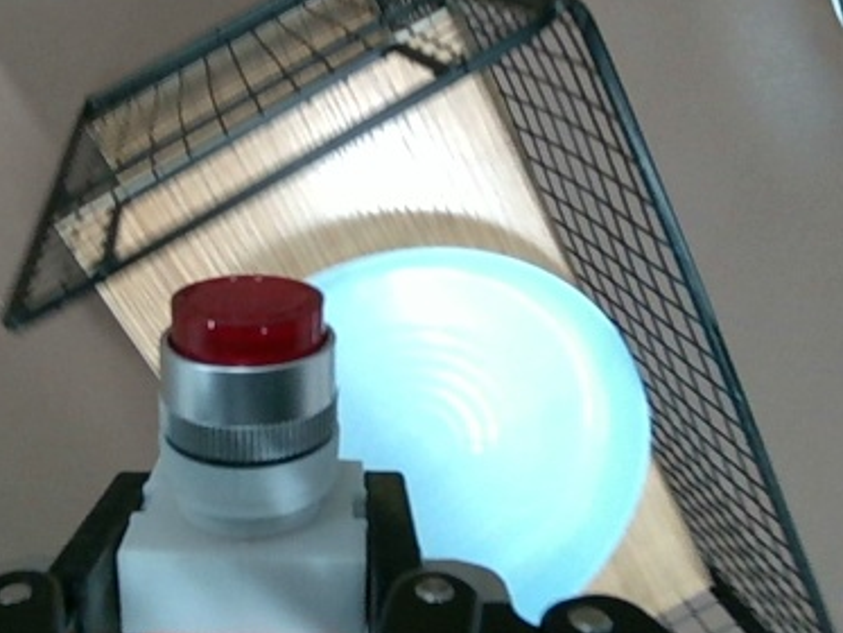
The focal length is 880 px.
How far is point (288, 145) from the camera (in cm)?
29.5
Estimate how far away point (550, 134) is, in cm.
28.4
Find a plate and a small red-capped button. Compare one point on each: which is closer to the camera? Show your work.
Plate: at (491, 385), depth ~ 33.3 cm
Small red-capped button: at (245, 317), depth ~ 13.4 cm
Depths: 13.4 < 33.3
Closer: small red-capped button
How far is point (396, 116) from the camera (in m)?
0.21
